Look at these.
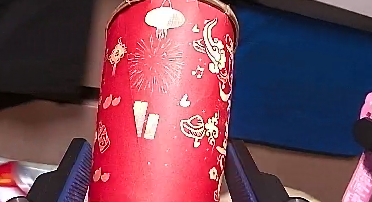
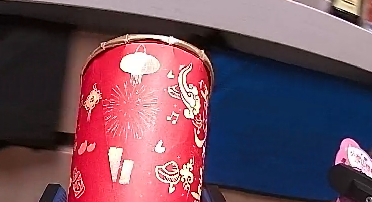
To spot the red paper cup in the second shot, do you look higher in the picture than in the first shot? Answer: no
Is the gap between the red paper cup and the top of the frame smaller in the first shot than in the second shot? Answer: yes
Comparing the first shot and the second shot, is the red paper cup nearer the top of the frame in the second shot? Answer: no
